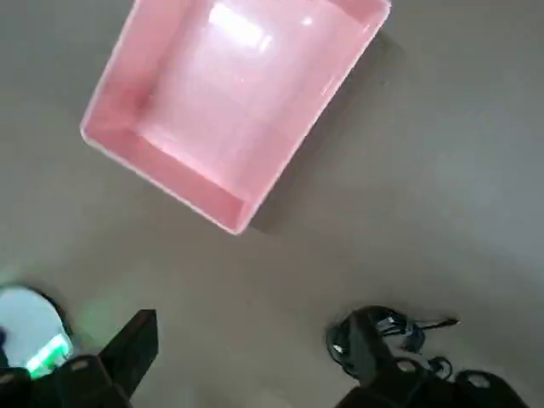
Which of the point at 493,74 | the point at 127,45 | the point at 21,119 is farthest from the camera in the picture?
the point at 21,119

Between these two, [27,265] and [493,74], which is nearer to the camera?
[493,74]

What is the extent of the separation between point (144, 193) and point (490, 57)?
53.0 cm

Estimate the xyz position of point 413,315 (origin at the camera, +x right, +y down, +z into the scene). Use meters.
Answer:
(0.236, 0.181, 0.553)

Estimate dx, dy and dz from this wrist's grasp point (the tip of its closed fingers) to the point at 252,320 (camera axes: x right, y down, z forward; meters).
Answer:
(-0.028, 0.149, 0.431)

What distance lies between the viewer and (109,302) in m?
0.60

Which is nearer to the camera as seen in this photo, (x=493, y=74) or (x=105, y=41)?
(x=493, y=74)

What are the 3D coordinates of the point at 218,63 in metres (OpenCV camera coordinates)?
(-0.077, -0.203, 0.459)

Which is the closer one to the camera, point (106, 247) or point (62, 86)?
point (62, 86)

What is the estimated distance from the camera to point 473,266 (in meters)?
0.51

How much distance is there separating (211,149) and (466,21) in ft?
1.24

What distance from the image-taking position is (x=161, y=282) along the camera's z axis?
58.1cm

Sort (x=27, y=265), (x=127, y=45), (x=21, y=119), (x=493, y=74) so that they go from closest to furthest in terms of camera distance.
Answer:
(x=127, y=45) → (x=493, y=74) → (x=21, y=119) → (x=27, y=265)

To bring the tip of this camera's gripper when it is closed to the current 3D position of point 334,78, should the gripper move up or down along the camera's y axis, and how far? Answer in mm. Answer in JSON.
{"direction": "up", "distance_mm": 222}

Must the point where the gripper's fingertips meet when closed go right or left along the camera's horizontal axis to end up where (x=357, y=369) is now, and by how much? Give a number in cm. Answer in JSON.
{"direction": "right", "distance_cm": 4.1}

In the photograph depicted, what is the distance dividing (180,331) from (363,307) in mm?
334

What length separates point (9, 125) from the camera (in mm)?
518

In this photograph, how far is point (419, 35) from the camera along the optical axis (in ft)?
1.39

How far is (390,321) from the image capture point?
1.811ft

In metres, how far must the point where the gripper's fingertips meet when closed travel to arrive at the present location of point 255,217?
0.37

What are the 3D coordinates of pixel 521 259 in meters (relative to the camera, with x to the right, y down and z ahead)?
(0.380, 0.078, 0.500)

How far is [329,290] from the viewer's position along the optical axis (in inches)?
21.75

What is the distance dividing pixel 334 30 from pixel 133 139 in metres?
0.31

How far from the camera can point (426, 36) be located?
0.42 m

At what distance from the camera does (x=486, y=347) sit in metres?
0.56

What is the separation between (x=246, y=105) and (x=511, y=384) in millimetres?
650

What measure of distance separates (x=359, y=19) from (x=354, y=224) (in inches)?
11.21
